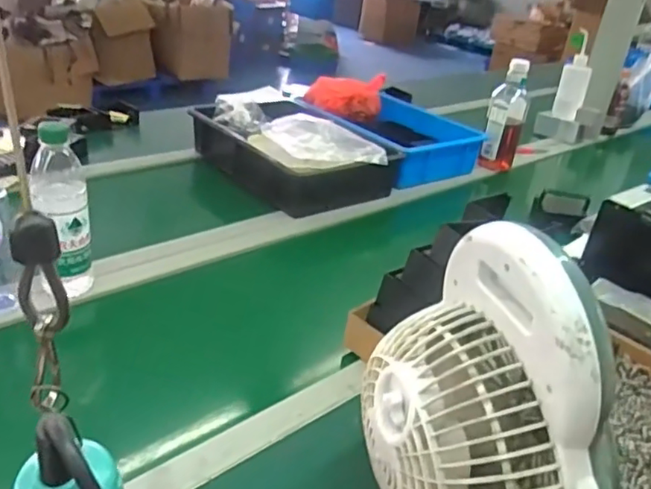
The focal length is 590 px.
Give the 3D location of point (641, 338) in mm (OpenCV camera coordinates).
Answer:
(434, 128, 808)

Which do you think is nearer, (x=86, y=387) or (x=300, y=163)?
(x=86, y=387)

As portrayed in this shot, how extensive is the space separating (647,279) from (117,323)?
77.6 centimetres

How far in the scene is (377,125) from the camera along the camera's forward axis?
1.48 m

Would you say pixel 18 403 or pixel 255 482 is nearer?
pixel 255 482

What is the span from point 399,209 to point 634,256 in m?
0.46

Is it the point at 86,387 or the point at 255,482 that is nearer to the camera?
the point at 255,482

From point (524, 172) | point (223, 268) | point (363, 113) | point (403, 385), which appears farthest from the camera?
point (524, 172)

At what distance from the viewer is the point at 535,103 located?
1.96 metres

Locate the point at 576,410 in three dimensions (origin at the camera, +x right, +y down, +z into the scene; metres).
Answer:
(0.158, 0.104, 0.370)

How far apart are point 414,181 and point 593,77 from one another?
81.4 cm

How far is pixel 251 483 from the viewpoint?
0.56 meters

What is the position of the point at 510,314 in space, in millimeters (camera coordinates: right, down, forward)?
(131, 50, 416)

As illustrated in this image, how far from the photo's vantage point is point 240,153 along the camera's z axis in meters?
1.12

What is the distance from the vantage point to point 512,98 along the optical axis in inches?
53.02

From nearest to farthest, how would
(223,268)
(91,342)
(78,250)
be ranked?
(78,250) → (91,342) → (223,268)

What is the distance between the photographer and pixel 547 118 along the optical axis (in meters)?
1.72

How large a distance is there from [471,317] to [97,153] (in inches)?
44.30

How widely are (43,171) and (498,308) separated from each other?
0.54m

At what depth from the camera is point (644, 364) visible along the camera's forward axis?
0.73 metres

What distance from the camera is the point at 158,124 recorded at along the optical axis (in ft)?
4.85

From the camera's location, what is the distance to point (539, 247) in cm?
39.4

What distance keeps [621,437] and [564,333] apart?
34.8 centimetres
